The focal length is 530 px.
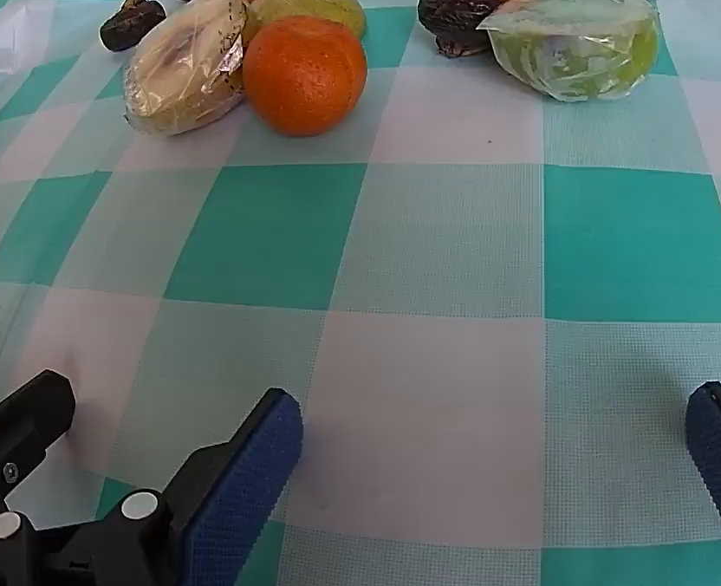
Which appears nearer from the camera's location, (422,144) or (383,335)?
(383,335)

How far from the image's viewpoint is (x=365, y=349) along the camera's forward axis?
139mm

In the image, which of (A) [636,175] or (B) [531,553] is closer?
(B) [531,553]

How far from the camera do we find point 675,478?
0.101m

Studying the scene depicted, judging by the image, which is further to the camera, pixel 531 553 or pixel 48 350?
pixel 48 350

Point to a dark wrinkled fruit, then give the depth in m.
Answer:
[456,14], 0.186 m

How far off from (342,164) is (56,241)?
0.124 metres

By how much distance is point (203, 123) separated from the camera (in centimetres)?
20.2

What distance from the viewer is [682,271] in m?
0.128

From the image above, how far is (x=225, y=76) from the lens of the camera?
18.3 cm

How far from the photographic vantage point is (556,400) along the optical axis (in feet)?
0.391

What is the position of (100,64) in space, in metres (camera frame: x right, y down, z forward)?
(-0.169, -0.132, 0.283)

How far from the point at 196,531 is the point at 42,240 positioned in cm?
17.5

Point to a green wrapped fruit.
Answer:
(311, 7)

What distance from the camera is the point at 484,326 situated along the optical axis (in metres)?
0.134

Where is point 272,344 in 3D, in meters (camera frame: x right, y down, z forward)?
(-0.025, 0.014, 0.146)

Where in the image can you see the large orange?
[304, 76]

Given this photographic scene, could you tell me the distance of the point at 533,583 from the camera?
0.097 metres

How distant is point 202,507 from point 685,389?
10.9 centimetres

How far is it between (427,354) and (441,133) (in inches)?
3.32
